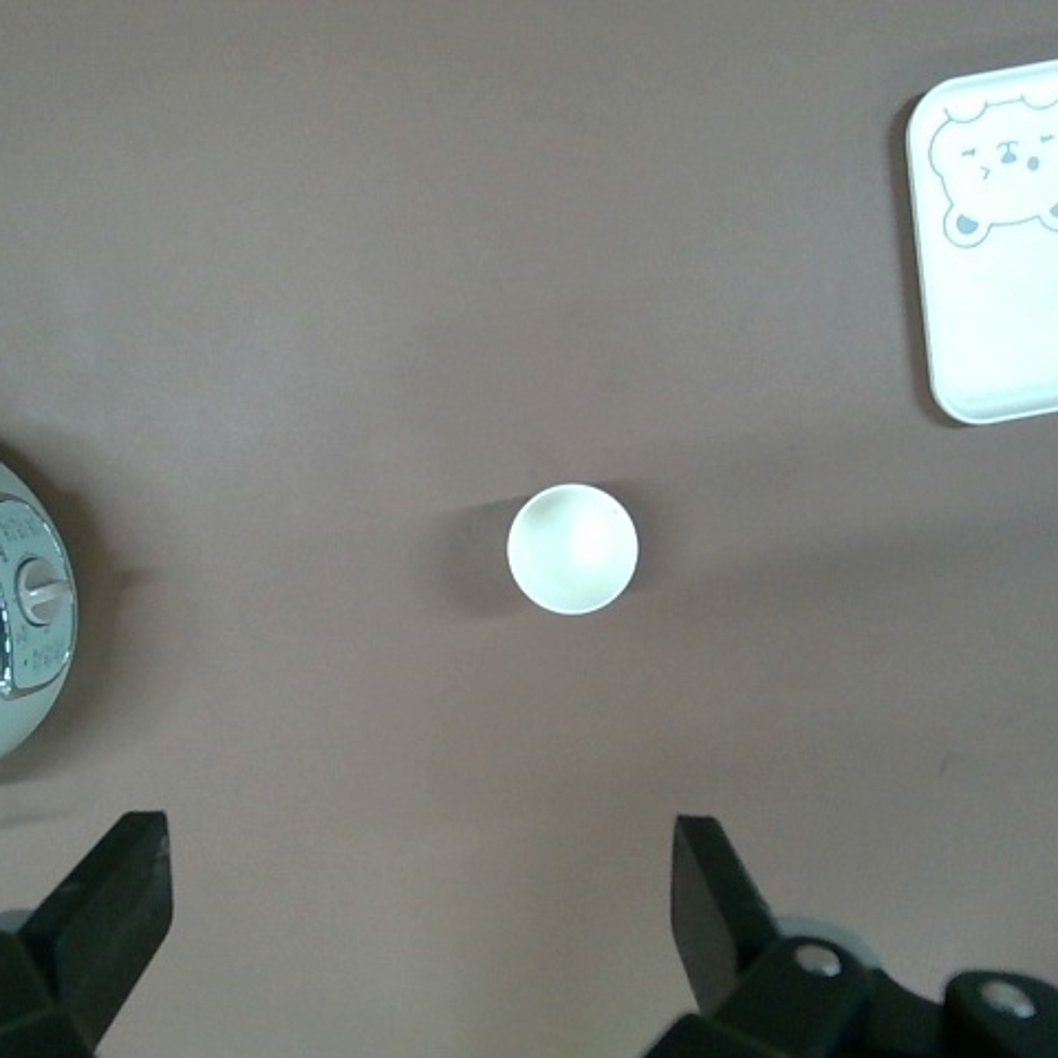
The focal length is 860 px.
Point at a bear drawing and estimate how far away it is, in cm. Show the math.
Location: (1008, 159)
Edges: (1001, 101), (1021, 221)
Size in pixels = sqrt((1021 - 1001)^2 + (221 - 101)^2) = 122 px
True size: about 7.7 cm
Distance = focal length * true size / size in pixels = 860 * 7.7 / 122 = 54.3 cm
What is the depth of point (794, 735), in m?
0.608
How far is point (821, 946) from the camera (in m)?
0.110
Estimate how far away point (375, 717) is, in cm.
60.5
